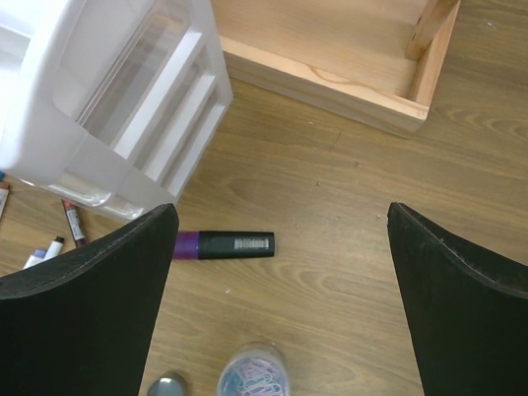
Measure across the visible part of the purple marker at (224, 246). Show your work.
True size ~ 2.5 cm
Edge pixels: (224, 231), (224, 258)
Apparent size = 258 - 231 = 27 px
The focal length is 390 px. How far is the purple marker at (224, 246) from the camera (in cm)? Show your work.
Distance = focal length * true size / apparent size = 390 * 2.5 / 27 = 36.1 cm
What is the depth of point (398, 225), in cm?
13.3
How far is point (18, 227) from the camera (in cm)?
38.2
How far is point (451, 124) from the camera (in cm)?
43.3
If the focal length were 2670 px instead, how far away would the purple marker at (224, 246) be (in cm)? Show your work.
Distance = focal length * true size / apparent size = 2670 * 2.5 / 27 = 247.2 cm
